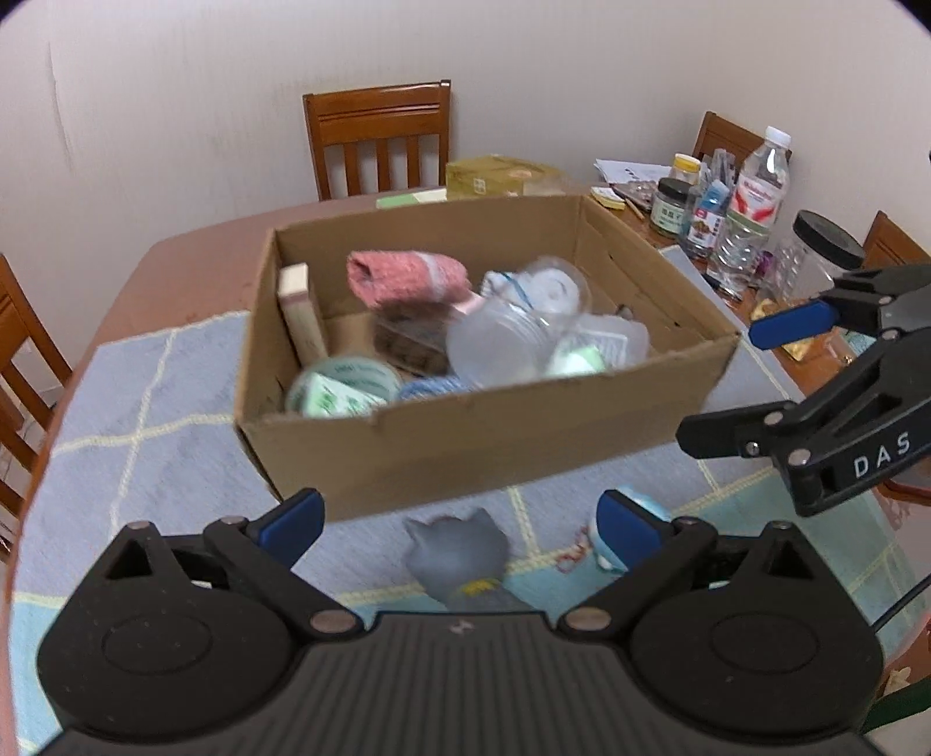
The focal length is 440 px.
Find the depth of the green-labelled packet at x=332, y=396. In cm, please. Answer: 27.1 cm
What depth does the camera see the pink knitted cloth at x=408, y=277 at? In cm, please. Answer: 30.9 cm
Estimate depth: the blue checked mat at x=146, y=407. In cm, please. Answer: 31.5 cm
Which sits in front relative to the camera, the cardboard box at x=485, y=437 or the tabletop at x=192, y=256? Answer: the cardboard box
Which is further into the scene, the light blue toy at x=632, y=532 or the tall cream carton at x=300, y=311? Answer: the tall cream carton
